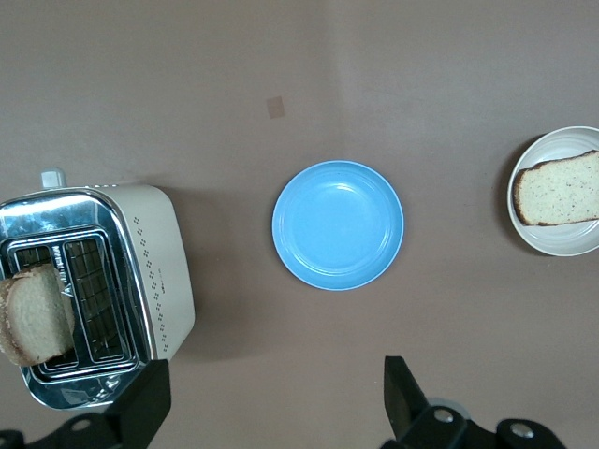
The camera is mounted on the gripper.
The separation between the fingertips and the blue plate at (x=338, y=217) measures 41 centimetres.
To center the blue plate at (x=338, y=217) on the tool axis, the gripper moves 6 centimetres to the right and 4 centimetres up.
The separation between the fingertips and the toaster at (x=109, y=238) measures 30 centimetres.
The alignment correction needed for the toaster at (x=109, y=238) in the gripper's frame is 20 centimetres to the left and 3 centimetres up.
